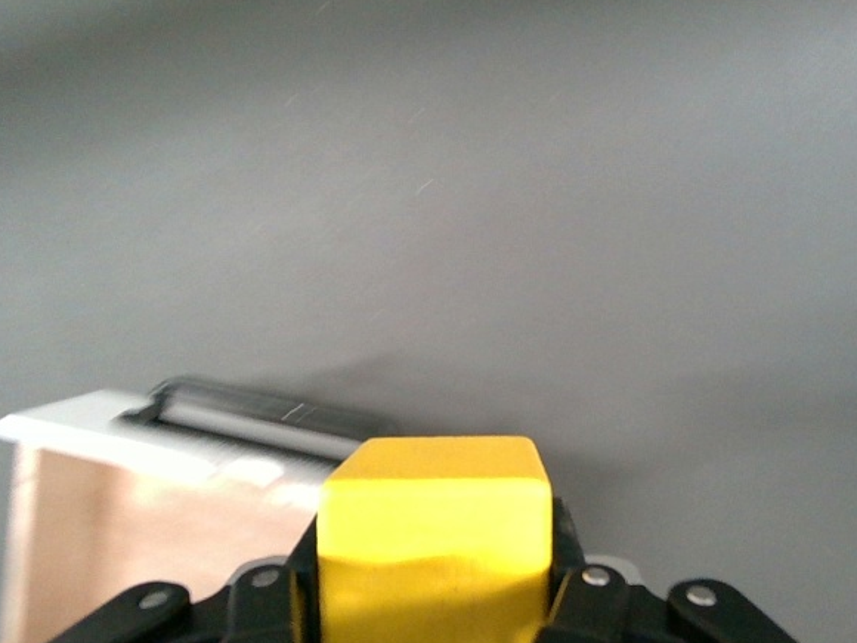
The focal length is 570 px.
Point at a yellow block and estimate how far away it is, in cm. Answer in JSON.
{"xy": [435, 524], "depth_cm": 12.5}
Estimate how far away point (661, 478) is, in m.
0.472
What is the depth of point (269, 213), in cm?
48.2
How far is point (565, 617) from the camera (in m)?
0.100
